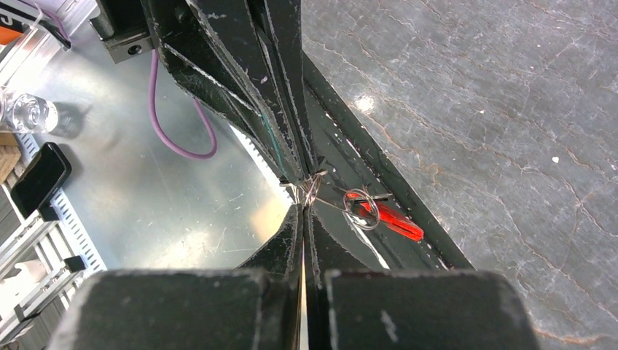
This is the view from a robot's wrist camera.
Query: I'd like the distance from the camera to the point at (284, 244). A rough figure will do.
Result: Approximately 97 mm.
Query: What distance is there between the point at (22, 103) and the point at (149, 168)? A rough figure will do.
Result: Approximately 264 mm.
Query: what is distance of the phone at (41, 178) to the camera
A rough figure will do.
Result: Approximately 573 mm.
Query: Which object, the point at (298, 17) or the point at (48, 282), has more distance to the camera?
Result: The point at (48, 282).
